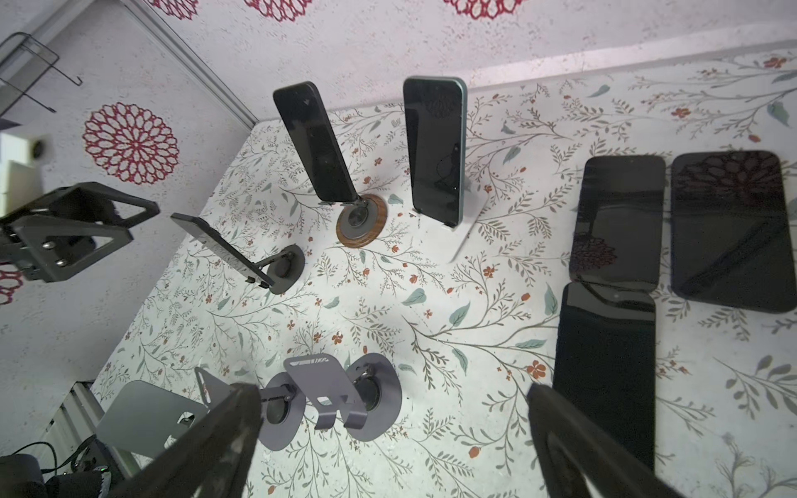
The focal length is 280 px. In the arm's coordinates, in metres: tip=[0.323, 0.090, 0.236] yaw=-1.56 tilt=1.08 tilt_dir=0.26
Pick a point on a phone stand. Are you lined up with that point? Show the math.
Phone stand: at (363, 216)
Spot straight below the gripper: (492, 415)
Offset right in the picture ~ -0.148 m
Offset up in the picture ~ 0.259 m
Picture right, in the arm's axes = (cos(yaw), sin(yaw)) = (cos(-1.56), sin(-1.56)) = (0.011, -1.000)
Picture up, in the arm's axes = (-sin(yaw), cos(yaw)) = (1.000, 0.011)
Move = offset right * picture right + offset up * picture up = -0.148 * (0.011, -1.000) + 0.259 * (1.000, 0.011) = (0.257, 0.151) m
Goal = tip + move = (0.323, 0.090) + (0.257, 0.151) = (0.580, 0.241) m
Distance to move = sqrt(0.257**2 + 0.151**2) = 0.298 m
Lined up (within 0.02 m)? 0.298 >= 0.02, so no
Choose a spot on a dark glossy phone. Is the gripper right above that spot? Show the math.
Dark glossy phone: at (604, 369)
Spot straight below the gripper: (492, 415)
Offset right in the picture ~ 0.102 m
Offset up in the picture ~ 0.031 m
Picture right, in the arm's axes = (cos(yaw), sin(yaw)) = (cos(-1.56), sin(-1.56)) = (0.011, -1.000)
Picture up, in the arm's axes = (-sin(yaw), cos(yaw)) = (1.000, 0.011)
Move = offset right * picture right + offset up * picture up = 0.102 * (0.011, -1.000) + 0.031 * (1.000, 0.011) = (0.032, -0.102) m
Goal = tip + move = (0.323, 0.090) + (0.032, -0.102) = (0.355, -0.012) m
Distance to move = sqrt(0.032**2 + (-0.102)**2) = 0.107 m
Lined up (within 0.02 m)? 0.107 >= 0.02, so no
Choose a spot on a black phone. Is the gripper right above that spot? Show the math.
Black phone: at (720, 234)
Spot straight below the gripper: (492, 415)
Offset right in the picture ~ 0.224 m
Offset up in the picture ~ 0.127 m
Picture right, in the arm's axes = (cos(yaw), sin(yaw)) = (cos(-1.56), sin(-1.56)) = (0.011, -1.000)
Picture up, in the arm's axes = (-sin(yaw), cos(yaw)) = (1.000, 0.011)
Move = offset right * picture right + offset up * picture up = 0.224 * (0.011, -1.000) + 0.127 * (1.000, 0.011) = (0.129, -0.223) m
Goal = tip + move = (0.323, 0.090) + (0.129, -0.223) = (0.452, -0.133) m
Distance to move = sqrt(0.129**2 + (-0.223)**2) = 0.258 m
Lined up (within 0.02 m)? 0.258 >= 0.02, so no
